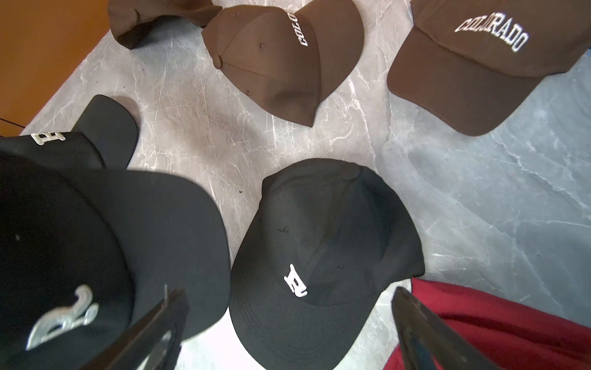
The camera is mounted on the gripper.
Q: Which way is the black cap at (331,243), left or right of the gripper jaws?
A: right
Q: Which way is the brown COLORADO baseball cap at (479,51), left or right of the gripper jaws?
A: right
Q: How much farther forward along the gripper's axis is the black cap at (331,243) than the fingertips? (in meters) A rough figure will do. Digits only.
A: 0.07
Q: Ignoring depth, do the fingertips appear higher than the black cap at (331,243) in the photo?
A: no
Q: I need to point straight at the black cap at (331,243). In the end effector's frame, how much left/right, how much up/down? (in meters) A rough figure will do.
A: right 0.03; down 0.04
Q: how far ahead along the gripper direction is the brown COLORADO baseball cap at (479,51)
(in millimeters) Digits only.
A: 220
